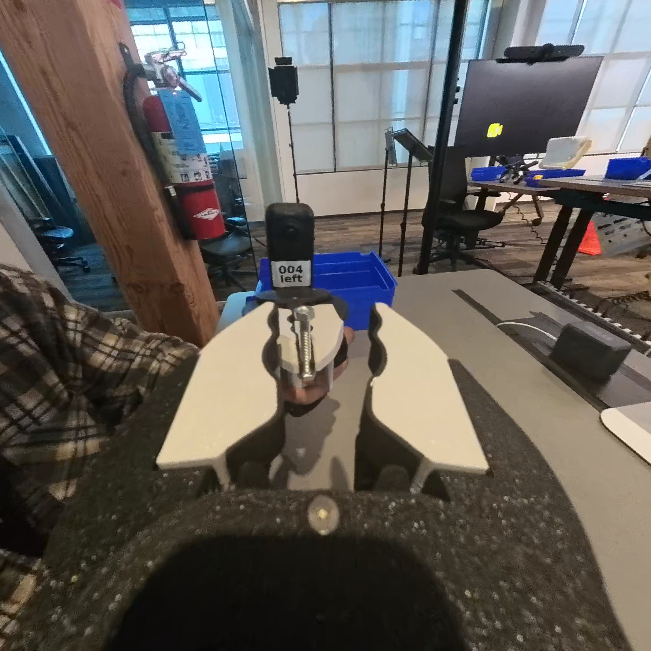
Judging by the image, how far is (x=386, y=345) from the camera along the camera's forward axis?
9.8 cm

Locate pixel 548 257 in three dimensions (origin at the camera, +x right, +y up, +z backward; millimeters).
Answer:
(1818, 555, -2230)

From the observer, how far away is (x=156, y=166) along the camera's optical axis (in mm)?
619

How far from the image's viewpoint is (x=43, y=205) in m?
3.468

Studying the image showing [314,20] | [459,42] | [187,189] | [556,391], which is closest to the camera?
[556,391]

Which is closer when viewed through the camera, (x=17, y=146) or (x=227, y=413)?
(x=227, y=413)

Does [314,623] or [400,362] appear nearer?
[314,623]

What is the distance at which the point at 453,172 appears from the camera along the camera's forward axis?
2.465 metres

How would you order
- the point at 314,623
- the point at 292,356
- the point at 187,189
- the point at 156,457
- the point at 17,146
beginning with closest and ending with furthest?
the point at 314,623 < the point at 156,457 < the point at 292,356 < the point at 187,189 < the point at 17,146

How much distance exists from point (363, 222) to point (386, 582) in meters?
5.002

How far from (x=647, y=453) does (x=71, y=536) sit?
20.01 inches

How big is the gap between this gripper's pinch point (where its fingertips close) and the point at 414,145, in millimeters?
2057

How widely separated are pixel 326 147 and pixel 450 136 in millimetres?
2092

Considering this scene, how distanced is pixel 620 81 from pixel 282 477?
25.557 feet

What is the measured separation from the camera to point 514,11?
3642 millimetres

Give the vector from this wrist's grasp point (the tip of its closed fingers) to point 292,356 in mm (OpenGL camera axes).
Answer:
(-19, -28, -16)

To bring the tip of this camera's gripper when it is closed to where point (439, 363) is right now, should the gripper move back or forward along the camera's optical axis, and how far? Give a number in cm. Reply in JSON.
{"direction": "back", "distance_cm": 5.3}

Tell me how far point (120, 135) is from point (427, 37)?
549.7 cm

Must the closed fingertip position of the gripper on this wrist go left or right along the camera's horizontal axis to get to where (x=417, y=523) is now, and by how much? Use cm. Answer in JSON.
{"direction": "right", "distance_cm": 1.6}

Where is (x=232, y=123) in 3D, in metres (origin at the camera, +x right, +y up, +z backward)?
(-1.339, 2.916, -3.944)

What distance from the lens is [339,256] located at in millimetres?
683

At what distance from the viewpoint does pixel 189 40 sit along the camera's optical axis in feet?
11.595

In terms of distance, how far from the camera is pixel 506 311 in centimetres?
60.5

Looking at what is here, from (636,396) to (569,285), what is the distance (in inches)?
99.25

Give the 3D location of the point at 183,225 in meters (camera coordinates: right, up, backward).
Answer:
(-0.358, 0.253, -0.688)

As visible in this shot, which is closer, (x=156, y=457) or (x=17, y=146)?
(x=156, y=457)

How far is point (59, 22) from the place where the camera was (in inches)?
18.54
